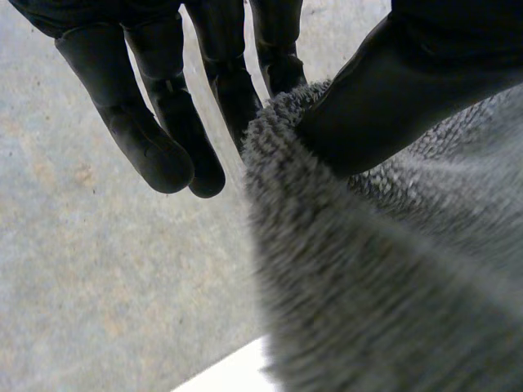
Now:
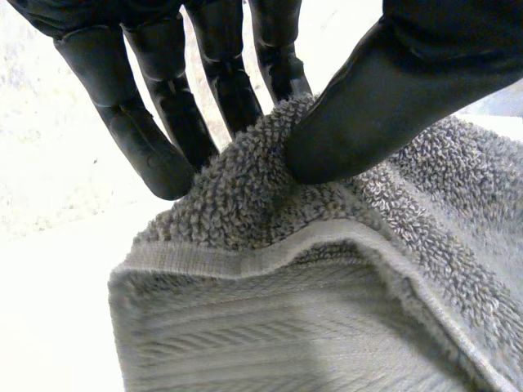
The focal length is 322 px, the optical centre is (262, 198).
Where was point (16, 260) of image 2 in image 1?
out of view
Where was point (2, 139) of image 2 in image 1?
[95, 320]
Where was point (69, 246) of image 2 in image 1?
out of view
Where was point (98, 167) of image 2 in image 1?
[184, 326]
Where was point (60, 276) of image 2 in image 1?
out of view
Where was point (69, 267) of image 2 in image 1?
out of view
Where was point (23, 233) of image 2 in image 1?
out of view
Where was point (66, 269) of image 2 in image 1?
out of view
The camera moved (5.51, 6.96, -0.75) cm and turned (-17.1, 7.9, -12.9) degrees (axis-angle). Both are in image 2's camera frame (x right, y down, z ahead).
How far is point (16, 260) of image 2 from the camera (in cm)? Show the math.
Same point in image 1: out of view, so can't triangulate
Depth ≈ 47.4 cm
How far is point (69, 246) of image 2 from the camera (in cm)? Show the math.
Same point in image 1: out of view, so can't triangulate
Depth ≈ 48.5 cm
